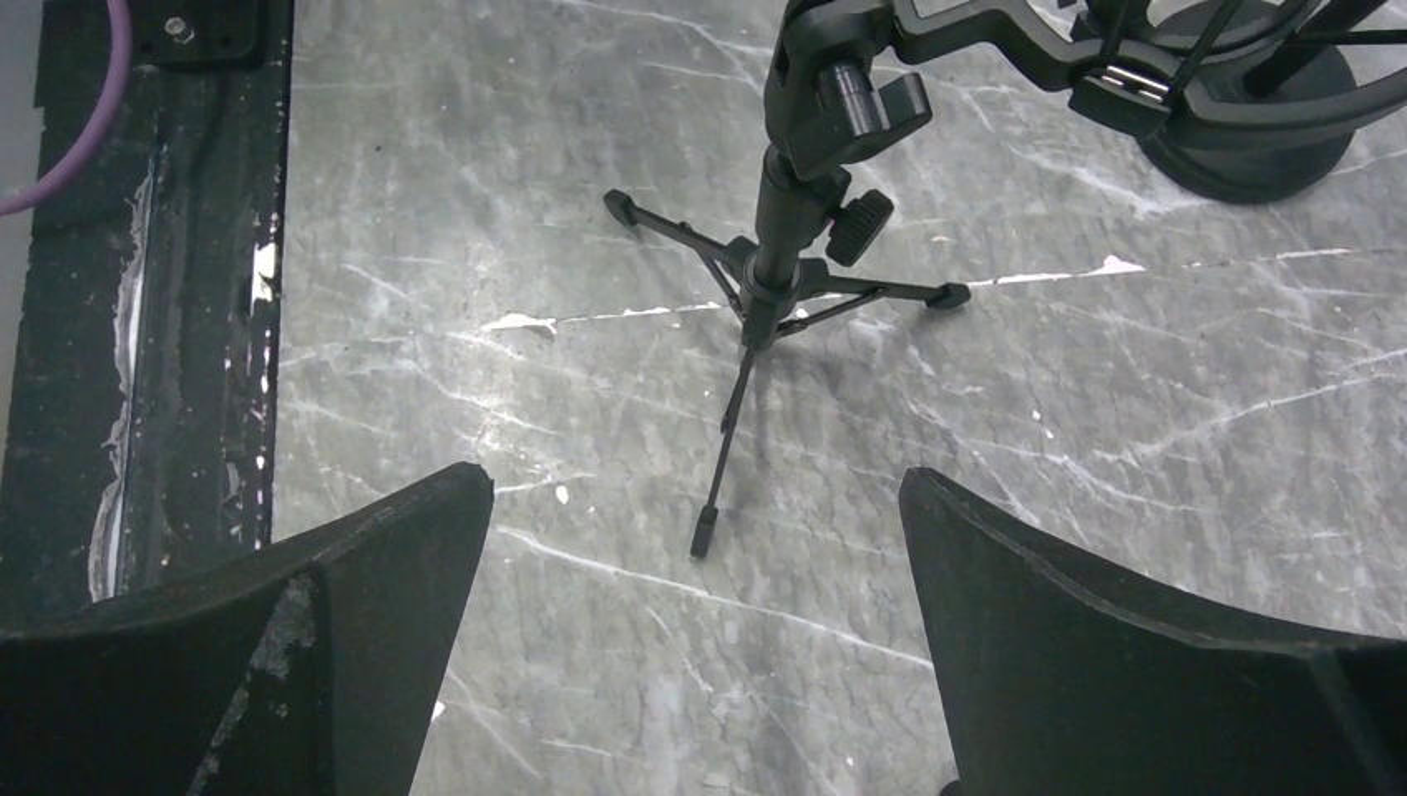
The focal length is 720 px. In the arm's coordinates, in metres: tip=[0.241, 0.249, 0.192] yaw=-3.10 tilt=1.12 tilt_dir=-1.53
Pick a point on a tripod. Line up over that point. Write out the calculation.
Tripod: pixel (778, 281)
Going straight down, the gripper lands at: (699, 535)
Offset right in the image: about 0.027 m
Offset up in the image: about 0.081 m
Image right, in the arm's axes = (cos(yaw), sin(yaw)) = (cos(-3.10), sin(-3.10)) = (-0.999, -0.042)
Image up, in the arm's axes = (-sin(yaw), cos(yaw)) = (0.042, -0.999)
Move = offset right * image right + offset up * image up = 0.027 * (-0.999, -0.042) + 0.081 * (0.042, -0.999) = (-0.024, -0.082) m
Goal = tip + move = (0.241, 0.249) + (-0.024, -0.082) = (0.217, 0.167) m
Length of the move = sqrt((-0.024)^2 + (-0.082)^2) = 0.085 m
Lined up to begin with (within 0.02 m)? 0.085 >= 0.02, so no
